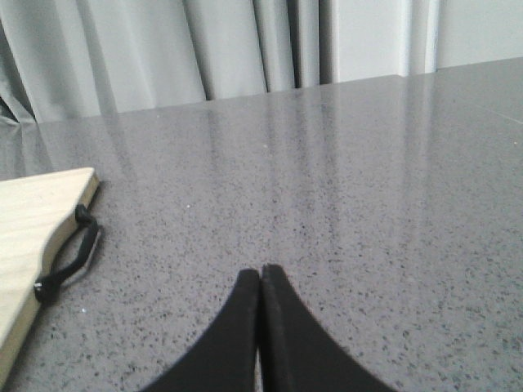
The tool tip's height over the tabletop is 82 mm.
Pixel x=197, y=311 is 0 mm above the tabletop.
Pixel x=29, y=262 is 19 mm above the tabletop.
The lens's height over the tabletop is 161 mm.
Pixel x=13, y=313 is 19 mm above the tabletop.
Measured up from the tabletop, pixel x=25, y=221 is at 19 mm.
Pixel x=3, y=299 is 19 mm above the tabletop.
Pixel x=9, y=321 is 19 mm above the tabletop.
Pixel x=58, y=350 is 0 mm above the tabletop.
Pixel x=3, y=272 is 19 mm above the tabletop.
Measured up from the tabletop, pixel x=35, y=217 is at 18 mm.
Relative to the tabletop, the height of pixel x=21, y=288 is 19 mm.
